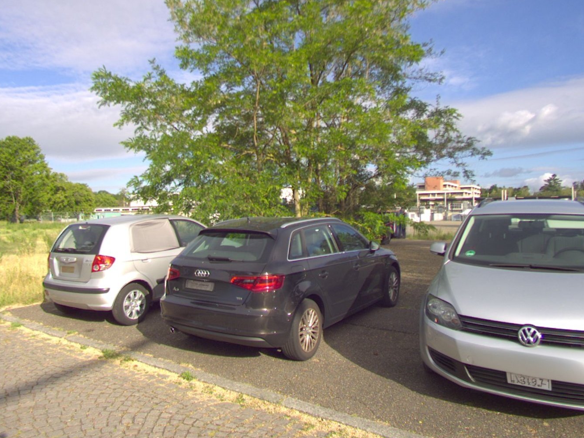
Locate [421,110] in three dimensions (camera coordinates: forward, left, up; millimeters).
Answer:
(16491, -4715, 3882)

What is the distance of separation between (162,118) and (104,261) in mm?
5874

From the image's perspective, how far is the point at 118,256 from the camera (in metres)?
5.69

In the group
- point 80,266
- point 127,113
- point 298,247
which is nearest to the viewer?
point 298,247

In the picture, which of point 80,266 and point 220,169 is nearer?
point 80,266

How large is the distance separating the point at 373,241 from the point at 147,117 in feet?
22.1

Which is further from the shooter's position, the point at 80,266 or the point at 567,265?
the point at 80,266

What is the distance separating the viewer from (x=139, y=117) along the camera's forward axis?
35.6 feet

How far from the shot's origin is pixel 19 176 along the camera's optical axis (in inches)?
1995

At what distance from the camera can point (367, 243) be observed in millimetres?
6238

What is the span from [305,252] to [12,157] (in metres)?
57.9

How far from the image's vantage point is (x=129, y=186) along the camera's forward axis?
1101cm

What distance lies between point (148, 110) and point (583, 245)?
856 cm

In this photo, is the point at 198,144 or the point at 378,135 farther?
the point at 378,135

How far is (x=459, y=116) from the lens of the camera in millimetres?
11162

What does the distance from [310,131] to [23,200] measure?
166ft

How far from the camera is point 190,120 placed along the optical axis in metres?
10.5

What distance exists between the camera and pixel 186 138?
31.7ft

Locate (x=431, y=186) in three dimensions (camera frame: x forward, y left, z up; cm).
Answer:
(1464, -446, 103)

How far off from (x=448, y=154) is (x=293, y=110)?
798 cm

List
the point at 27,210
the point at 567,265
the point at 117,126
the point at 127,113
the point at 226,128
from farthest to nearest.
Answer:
the point at 27,210
the point at 226,128
the point at 127,113
the point at 117,126
the point at 567,265

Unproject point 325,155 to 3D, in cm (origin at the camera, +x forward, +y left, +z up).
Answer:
(1141, -84, 159)

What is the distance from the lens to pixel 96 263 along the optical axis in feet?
17.9
